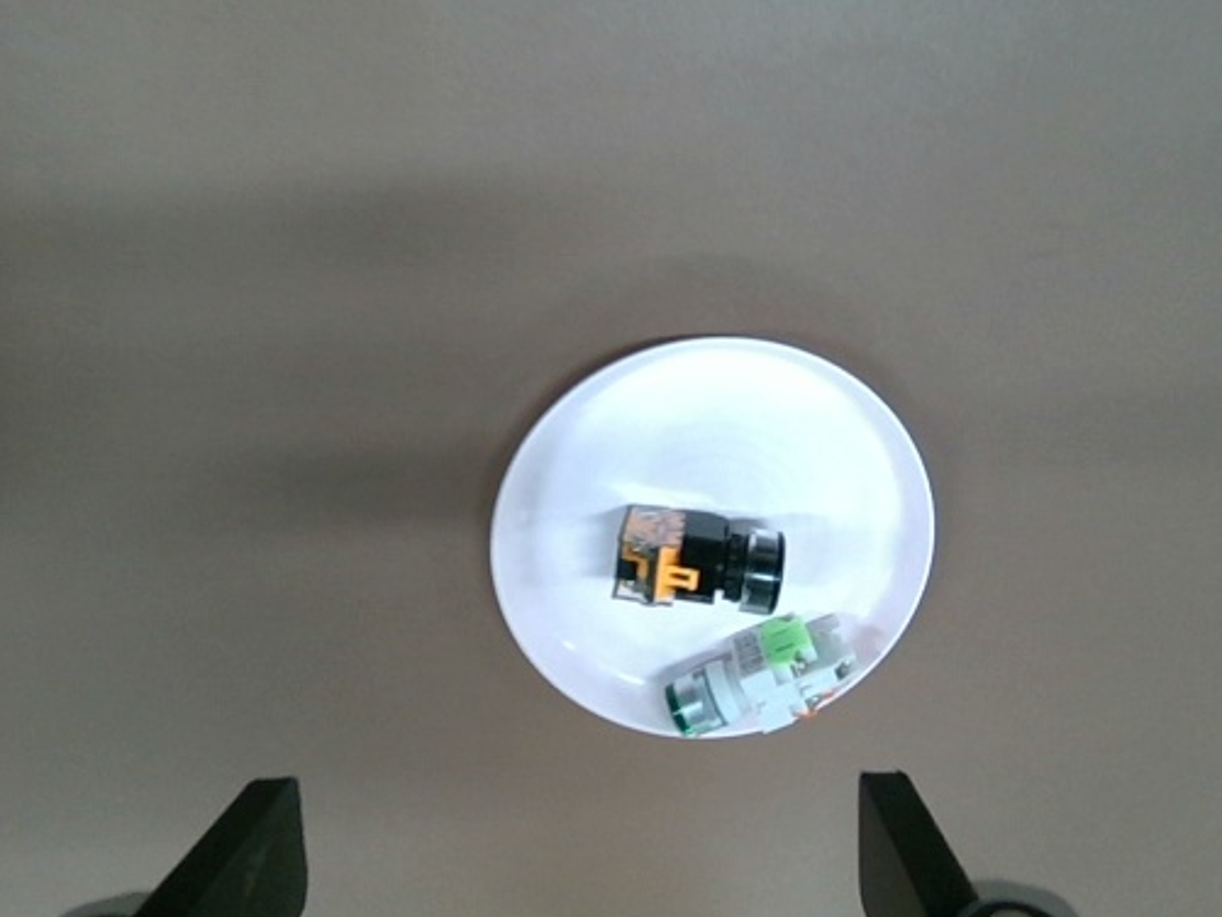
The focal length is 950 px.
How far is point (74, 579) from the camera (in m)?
0.400
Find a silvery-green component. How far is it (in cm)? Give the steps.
Position in the image: (786, 664)
Endpoints: (677, 721), (841, 639)
Apparent size = sqrt((841 - 677)^2 + (721 - 639)^2) = 183 px
Actual size: about 8.0 cm
Depth = focal length * actual size / apparent size = 950 * 8.0 / 183 = 41.5 cm
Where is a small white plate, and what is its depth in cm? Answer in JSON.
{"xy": [752, 430], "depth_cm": 39.0}
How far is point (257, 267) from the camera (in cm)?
35.9
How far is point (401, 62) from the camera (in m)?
0.337
